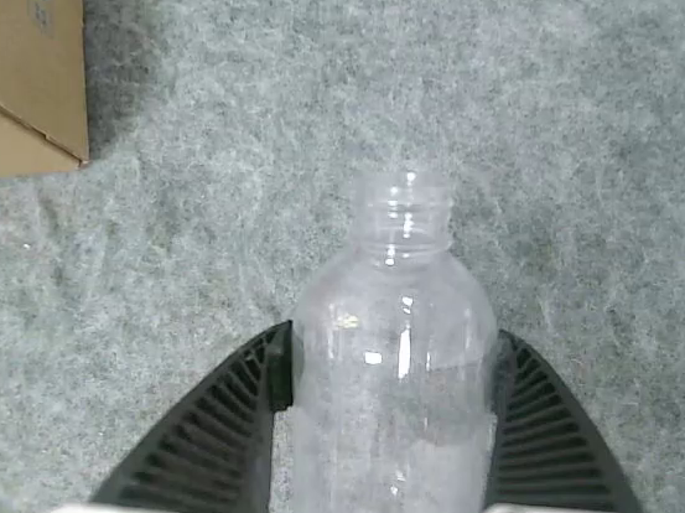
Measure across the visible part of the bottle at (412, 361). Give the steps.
Physical size ≈ 4.2 cm
Opposite edges: (294, 361), (486, 361)
Size in the image = 486 − 294 = 192 px
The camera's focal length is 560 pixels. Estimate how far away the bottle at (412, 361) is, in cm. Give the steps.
Depth = focal length × physical size ÷ size in the image = 560 × 4.2 ÷ 192 = 12.2 cm
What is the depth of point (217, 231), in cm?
18.4
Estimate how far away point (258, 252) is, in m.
0.183
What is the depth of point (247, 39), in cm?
19.4
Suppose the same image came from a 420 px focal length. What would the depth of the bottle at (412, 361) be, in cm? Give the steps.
Depth = focal length × physical size ÷ size in the image = 420 × 4.2 ÷ 192 = 9.2 cm
